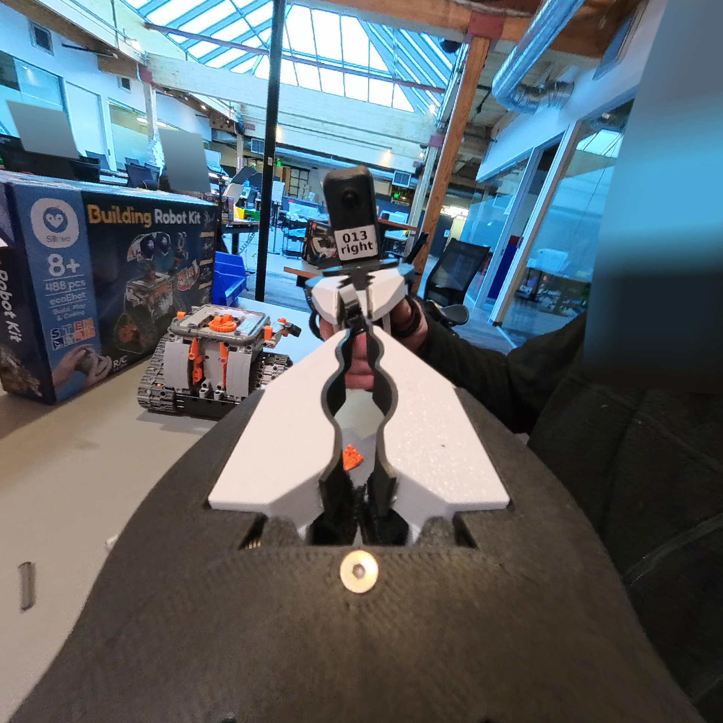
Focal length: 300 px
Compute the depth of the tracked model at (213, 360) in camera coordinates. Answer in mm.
345 millimeters.

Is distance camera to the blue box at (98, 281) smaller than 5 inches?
Nope.

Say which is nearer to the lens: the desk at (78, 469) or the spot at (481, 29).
The desk at (78, 469).

